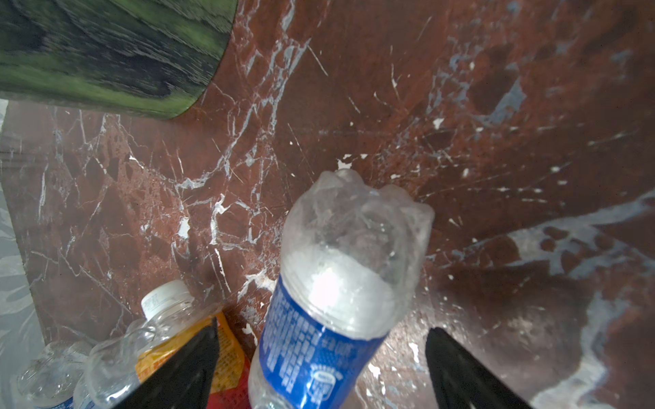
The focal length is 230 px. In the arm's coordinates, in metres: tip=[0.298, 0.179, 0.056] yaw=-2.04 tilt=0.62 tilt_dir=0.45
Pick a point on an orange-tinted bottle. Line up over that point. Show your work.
Orange-tinted bottle: pixel (231, 346)
Spot straight below the gripper: (316, 338)
Gap right in the picture ≈ -0.087 m
Gap up in the picture ≈ -0.052 m
Picture right, in the arm's axes = (cos(yaw), sin(yaw)) = (cos(-2.04), sin(-2.04)) = (-0.452, -0.892)
Picture up, in the arm's axes = (-sin(yaw), cos(yaw)) = (0.892, -0.452)
Move = gap right × picture right + gap up × picture up = -0.087 × (-0.452, -0.892) + (-0.052) × (0.892, -0.452) = (-0.007, 0.101) m
New position = tip + move = (0.298, 0.179) + (-0.007, 0.101) = (0.291, 0.280) m
Distance to move = √((-0.007)² + 0.101²) = 0.101 m
Lined up to begin with (within 0.02 m)? 0.101 ≥ 0.02, so no
